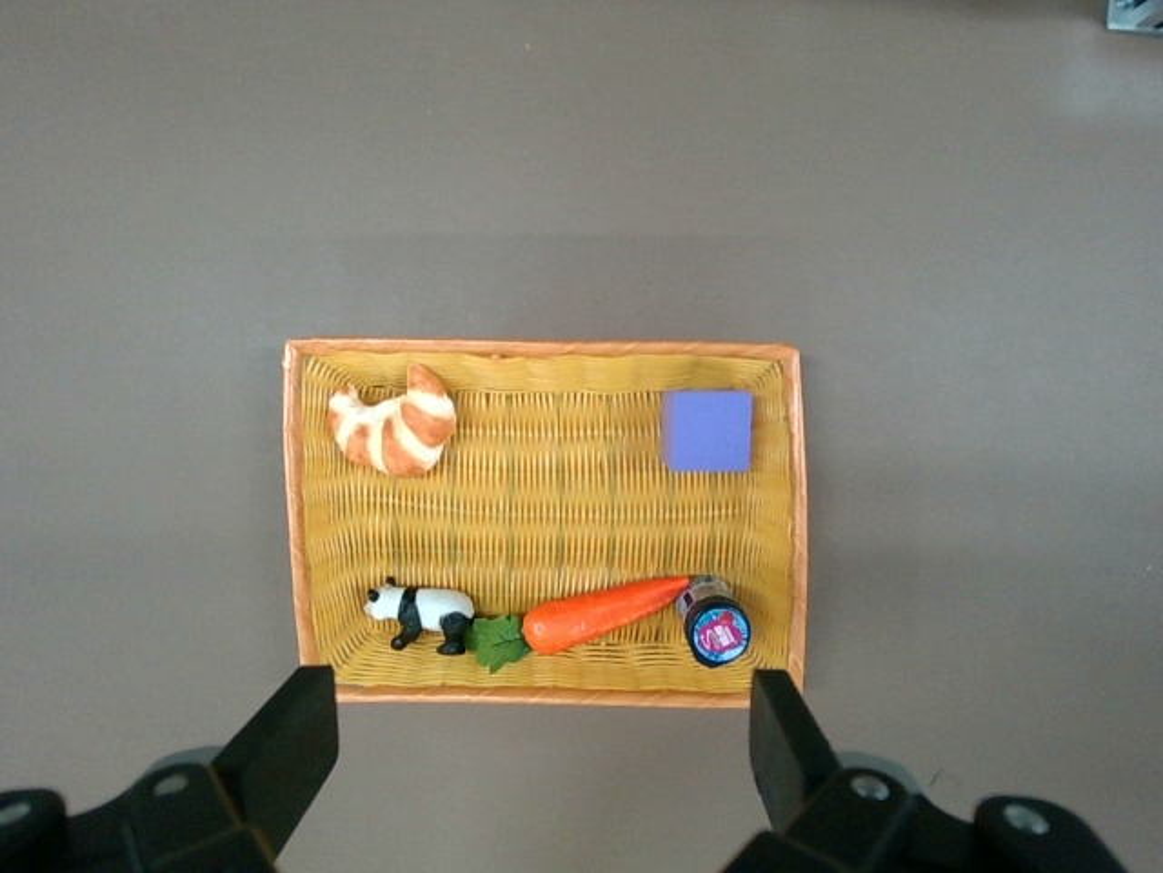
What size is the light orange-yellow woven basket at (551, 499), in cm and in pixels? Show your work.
Real size ≈ 39.8 cm
Opposite edges: (290, 520), (806, 525)
Size in pixels = √((806 - 290)² + (525 - 520)²) = 516 px
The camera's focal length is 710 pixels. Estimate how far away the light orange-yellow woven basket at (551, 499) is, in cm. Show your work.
Distance from the camera = focal length × real size / size in pixels = 710 × 39.8 / 516 = 54.8 cm
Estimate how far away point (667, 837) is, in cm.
62.6
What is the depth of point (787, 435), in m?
0.545
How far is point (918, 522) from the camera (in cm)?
60.8
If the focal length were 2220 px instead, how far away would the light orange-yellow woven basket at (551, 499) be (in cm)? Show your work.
Distance from the camera = focal length × real size / size in pixels = 2220 × 39.8 / 516 = 171.2 cm
